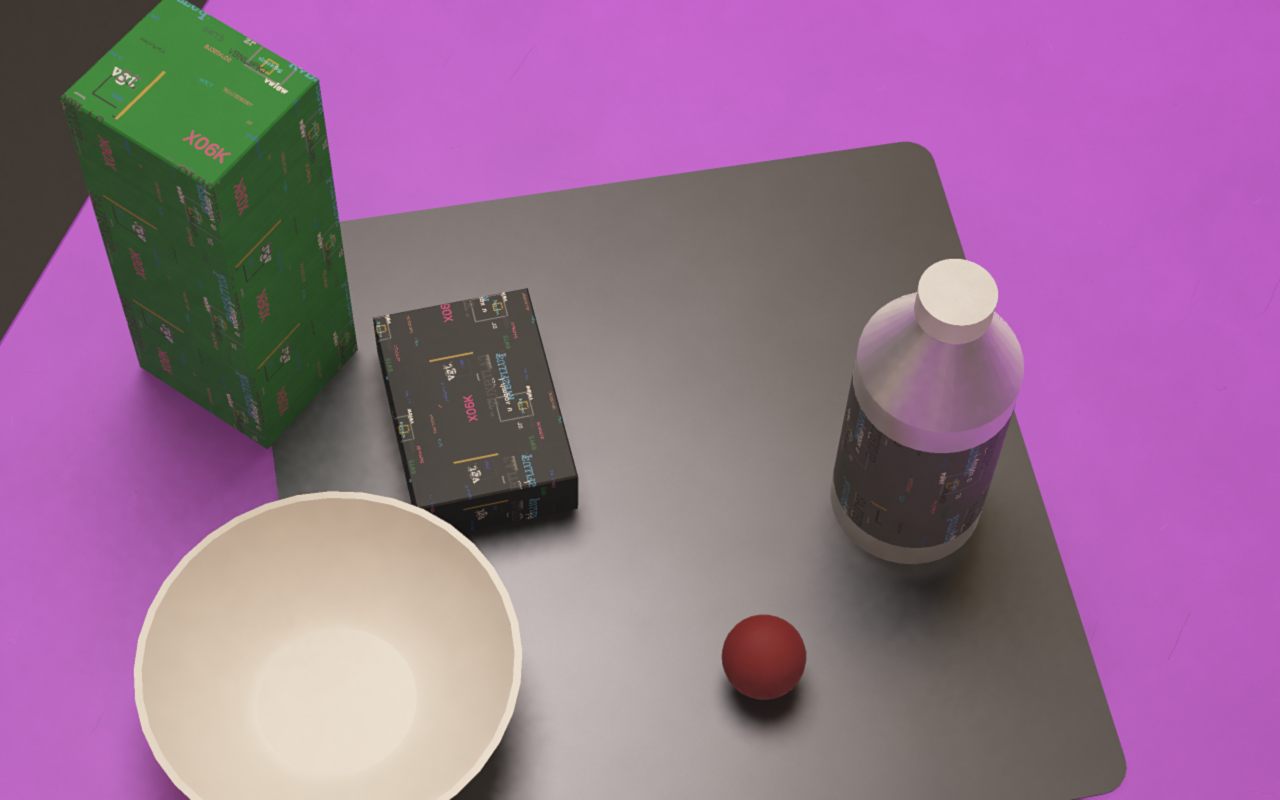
Is distance camera to point (836, 387) smaller than 50 centimetres?
Nope.
200 centimetres: is the bottle at pixel (926, 417) farther than that from the camera?
Nope.
What's the depth of the box at pixel (217, 215) in this frame (centimeters)? No need to be exact. Don't use digits.
Eighty-eight centimetres.
What's the distance to the ball at pixel (764, 657) from the camera position (centimeters)? No need to be exact. Don't use digits.
Ninety-five centimetres.
Please report the distance between the lens and point (155, 320). Report lengths in centimeters. No need to be exact. Don't use digits.
One hundred centimetres.
In this picture, how far from the camera is point (1100, 205) (centimeters)? No need to be exact. Don't use digits.
One hundred eleven centimetres.
